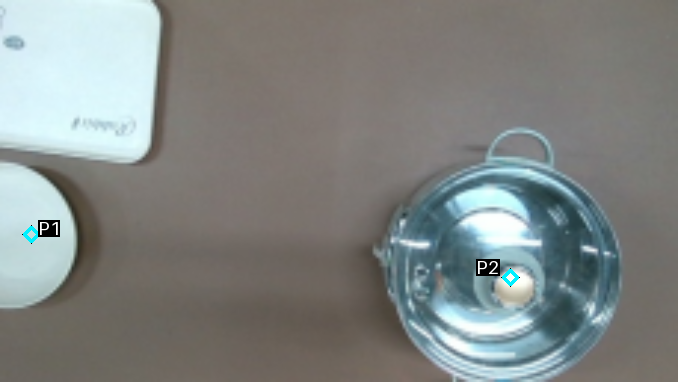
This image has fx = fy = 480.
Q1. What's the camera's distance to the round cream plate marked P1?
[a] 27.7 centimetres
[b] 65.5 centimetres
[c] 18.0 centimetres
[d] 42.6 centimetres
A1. b

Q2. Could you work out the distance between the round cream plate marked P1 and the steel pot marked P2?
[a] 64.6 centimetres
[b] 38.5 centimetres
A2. a

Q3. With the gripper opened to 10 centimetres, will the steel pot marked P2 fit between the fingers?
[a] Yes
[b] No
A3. b

